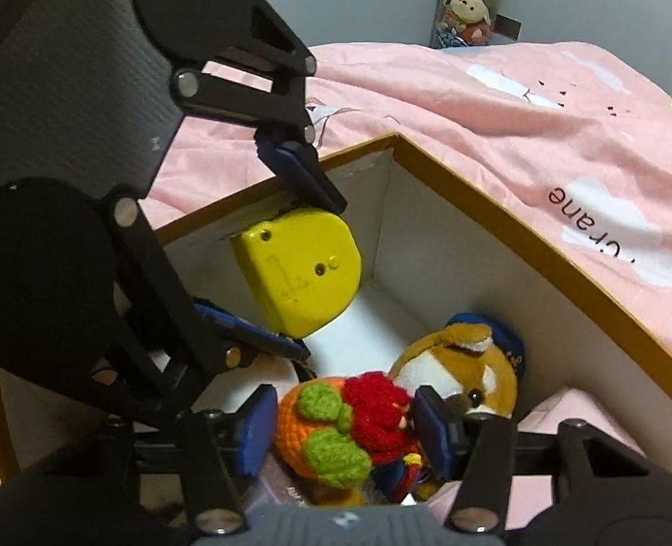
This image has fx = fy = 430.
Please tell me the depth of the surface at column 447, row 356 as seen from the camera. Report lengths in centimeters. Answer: 18.2 centimeters
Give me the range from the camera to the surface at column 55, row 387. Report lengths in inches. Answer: 3.3 inches
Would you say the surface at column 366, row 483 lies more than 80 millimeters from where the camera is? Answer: yes
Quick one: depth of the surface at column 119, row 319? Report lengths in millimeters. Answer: 98 millimeters
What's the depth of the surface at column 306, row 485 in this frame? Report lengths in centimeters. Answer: 15.0 centimeters
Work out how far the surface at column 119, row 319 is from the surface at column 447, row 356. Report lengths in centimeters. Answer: 13.4 centimeters
